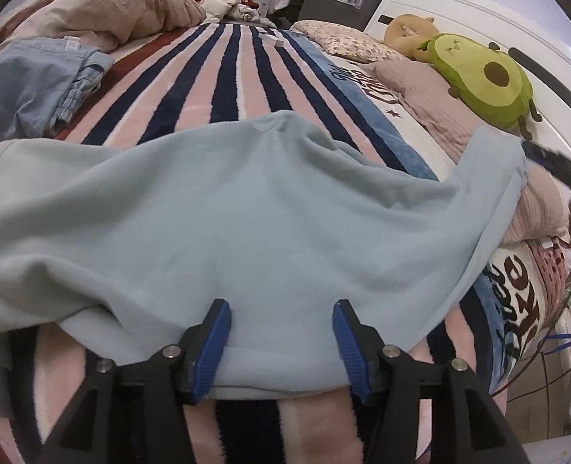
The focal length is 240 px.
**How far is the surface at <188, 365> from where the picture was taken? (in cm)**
Approximately 6.8 cm

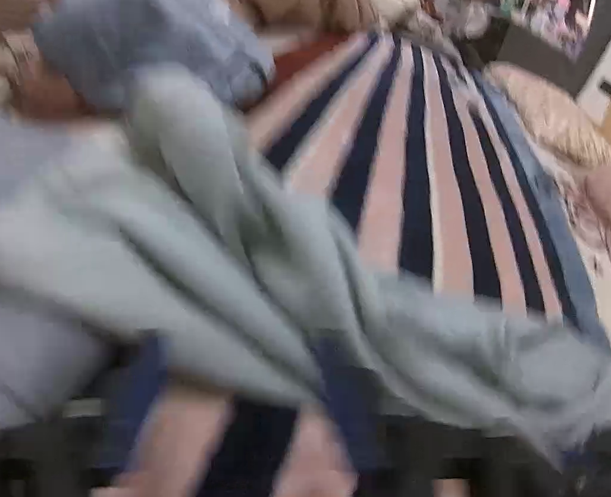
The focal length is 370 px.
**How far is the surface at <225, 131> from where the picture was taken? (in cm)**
Approximately 19.6 cm

